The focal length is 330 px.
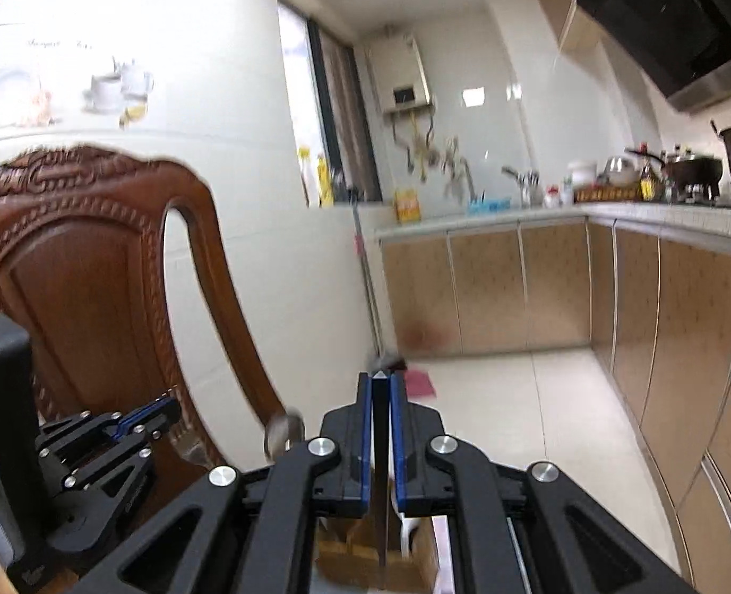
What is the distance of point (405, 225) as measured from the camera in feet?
5.756

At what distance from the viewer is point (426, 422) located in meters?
0.090

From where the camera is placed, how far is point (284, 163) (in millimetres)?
1077

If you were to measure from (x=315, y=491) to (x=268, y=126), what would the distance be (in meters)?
1.176

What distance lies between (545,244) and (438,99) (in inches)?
49.28

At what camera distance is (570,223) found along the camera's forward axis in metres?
1.382

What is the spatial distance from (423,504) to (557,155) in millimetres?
1966

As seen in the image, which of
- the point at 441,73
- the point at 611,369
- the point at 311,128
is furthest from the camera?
the point at 441,73

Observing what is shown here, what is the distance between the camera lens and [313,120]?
154.9 cm

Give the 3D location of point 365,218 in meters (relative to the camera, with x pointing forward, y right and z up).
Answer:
(1.655, -0.002, 0.405)

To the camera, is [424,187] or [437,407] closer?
[437,407]

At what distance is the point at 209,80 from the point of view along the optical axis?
735 mm

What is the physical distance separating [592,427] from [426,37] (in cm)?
255.6

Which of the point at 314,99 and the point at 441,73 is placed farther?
the point at 441,73

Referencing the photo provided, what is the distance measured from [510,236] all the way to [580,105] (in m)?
0.945

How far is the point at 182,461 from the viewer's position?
0.931ft

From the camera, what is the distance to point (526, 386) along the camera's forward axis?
136.9 centimetres

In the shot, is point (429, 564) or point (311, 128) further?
point (311, 128)

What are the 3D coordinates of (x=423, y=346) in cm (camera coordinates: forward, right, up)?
(190.1, 34.4, -29.3)

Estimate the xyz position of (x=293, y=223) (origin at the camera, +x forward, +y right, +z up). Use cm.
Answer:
(111.1, -25.3, 25.8)

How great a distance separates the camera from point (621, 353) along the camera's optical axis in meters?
1.001

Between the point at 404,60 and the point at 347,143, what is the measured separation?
75.5 centimetres

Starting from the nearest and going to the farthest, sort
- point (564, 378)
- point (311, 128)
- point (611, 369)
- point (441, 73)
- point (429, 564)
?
1. point (429, 564)
2. point (611, 369)
3. point (564, 378)
4. point (311, 128)
5. point (441, 73)
